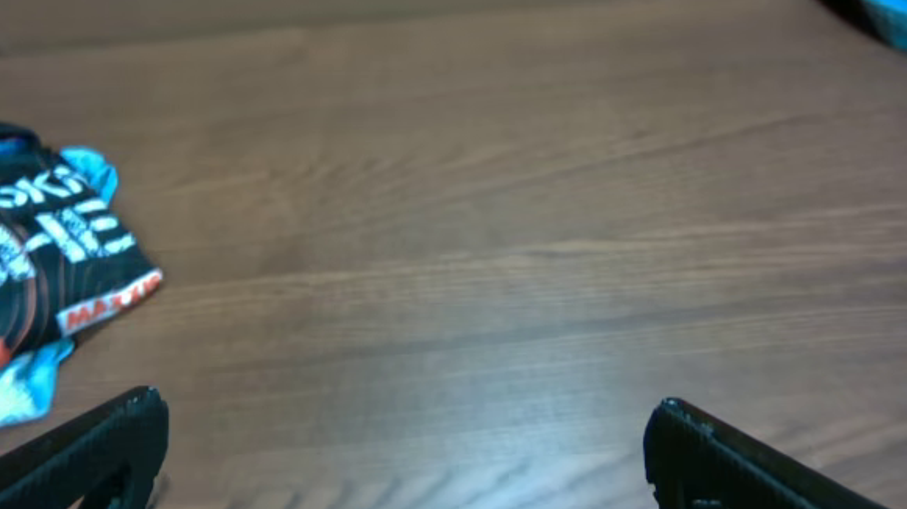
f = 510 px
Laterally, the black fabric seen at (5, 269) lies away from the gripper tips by 27 centimeters to the left.
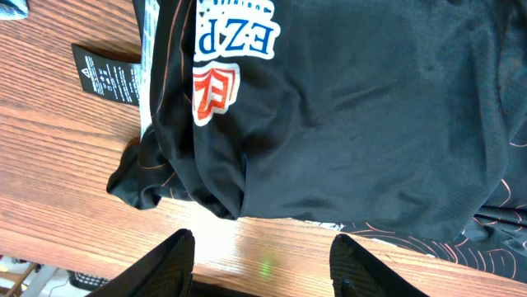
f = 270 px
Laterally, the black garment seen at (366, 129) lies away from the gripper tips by 6 centimeters to the right.
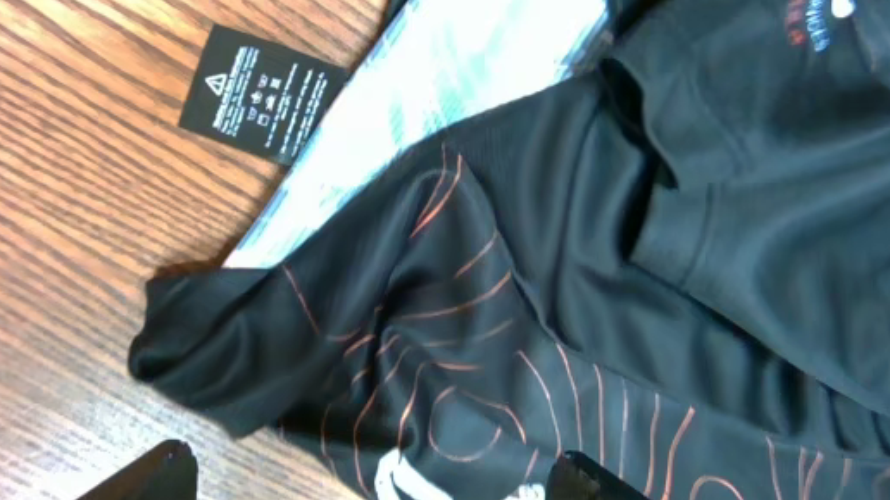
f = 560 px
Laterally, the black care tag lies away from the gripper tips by 3 centimeters to the left.
